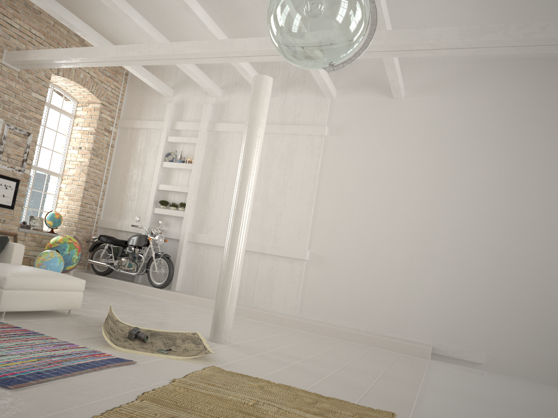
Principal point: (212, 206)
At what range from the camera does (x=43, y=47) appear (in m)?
8.67

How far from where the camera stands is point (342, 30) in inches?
87.4

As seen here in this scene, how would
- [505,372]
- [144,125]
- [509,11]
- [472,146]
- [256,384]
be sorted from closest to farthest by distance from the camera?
[256,384], [509,11], [505,372], [472,146], [144,125]

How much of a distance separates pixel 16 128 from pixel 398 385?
7005 mm

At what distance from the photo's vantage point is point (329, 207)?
845cm

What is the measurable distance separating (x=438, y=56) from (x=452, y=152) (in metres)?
1.61

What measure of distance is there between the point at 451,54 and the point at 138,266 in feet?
21.2

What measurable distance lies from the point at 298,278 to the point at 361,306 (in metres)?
1.13

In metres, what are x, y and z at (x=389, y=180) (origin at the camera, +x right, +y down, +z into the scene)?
(2.96, -0.44, 8.10)

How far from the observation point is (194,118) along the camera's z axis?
392 inches

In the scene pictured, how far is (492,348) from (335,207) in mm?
3133

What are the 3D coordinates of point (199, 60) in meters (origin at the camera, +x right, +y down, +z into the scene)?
(-0.17, -1.97, 6.55)

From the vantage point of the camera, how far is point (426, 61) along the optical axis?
816 cm

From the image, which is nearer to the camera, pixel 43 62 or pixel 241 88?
pixel 43 62

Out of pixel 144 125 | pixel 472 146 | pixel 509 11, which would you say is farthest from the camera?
pixel 144 125

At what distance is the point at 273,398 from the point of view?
345cm

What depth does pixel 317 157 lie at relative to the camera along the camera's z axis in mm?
8684

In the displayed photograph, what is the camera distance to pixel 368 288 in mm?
7953

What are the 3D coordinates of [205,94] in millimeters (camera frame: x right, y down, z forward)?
(-129, -2284, 9935)

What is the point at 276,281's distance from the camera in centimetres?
863

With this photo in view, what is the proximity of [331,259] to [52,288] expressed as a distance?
4.89 metres

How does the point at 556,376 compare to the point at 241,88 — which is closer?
the point at 556,376

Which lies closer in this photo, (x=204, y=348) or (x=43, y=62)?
(x=204, y=348)
